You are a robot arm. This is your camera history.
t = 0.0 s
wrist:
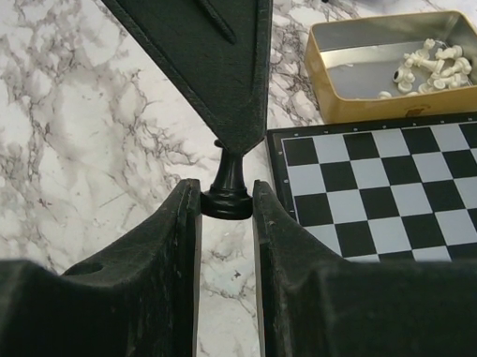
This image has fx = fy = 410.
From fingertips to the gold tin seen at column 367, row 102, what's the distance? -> About 29 centimetres
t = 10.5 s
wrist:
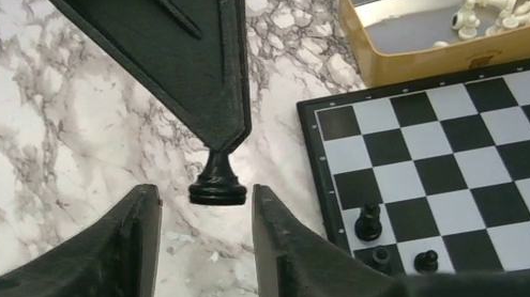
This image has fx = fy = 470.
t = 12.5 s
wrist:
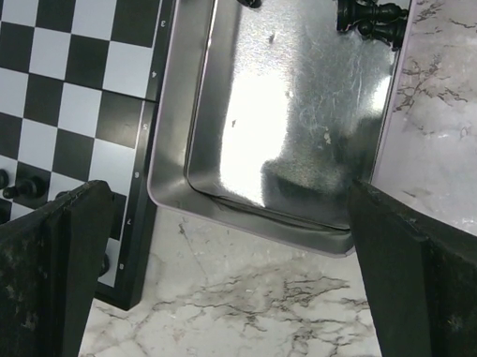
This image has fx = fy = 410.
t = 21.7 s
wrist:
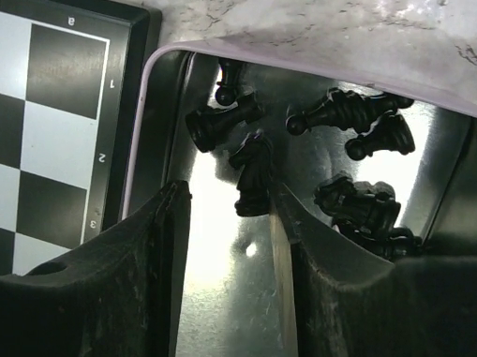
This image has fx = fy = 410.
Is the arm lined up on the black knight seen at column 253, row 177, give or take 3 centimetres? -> Yes
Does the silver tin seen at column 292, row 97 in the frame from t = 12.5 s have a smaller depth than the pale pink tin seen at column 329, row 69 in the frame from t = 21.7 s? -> No
